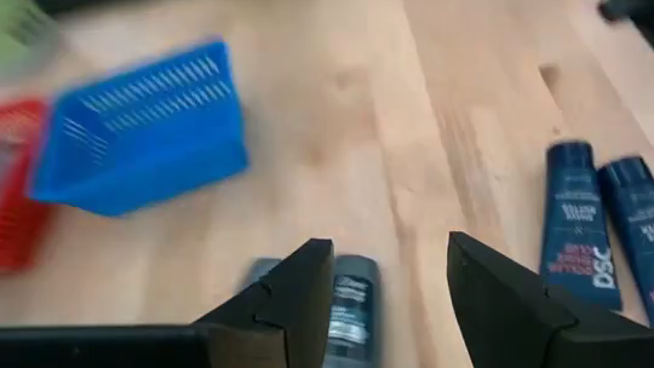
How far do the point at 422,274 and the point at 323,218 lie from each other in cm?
8.1

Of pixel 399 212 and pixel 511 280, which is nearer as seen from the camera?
pixel 511 280

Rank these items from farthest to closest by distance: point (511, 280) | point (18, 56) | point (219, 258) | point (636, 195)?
point (18, 56) → point (219, 258) → point (636, 195) → point (511, 280)

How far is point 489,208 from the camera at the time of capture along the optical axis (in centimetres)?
26.3

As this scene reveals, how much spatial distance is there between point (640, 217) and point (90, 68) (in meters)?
0.53

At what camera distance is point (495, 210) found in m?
0.26

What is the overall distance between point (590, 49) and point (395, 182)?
0.21 meters

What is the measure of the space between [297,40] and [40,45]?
1.038ft

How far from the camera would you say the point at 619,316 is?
0.06 metres

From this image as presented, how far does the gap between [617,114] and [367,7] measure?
257 millimetres

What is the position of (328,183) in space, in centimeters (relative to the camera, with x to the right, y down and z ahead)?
(0.2, -0.1, 30.4)

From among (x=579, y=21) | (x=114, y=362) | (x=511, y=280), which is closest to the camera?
(x=114, y=362)

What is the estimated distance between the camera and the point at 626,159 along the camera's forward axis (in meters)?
0.23

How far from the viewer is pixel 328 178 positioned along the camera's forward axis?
1.006 feet

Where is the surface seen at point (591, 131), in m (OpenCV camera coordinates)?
(0.196, -0.039, 0.275)

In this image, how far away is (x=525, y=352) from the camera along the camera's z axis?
0.07 m

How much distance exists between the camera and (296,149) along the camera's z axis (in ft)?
1.08

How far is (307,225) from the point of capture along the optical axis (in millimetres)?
289

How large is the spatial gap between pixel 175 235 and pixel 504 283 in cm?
28.4

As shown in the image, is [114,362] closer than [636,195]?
Yes

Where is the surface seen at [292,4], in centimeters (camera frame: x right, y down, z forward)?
(-3.9, -20.3, 44.0)

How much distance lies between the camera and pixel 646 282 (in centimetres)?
20.8

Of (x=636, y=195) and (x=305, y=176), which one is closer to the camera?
(x=636, y=195)
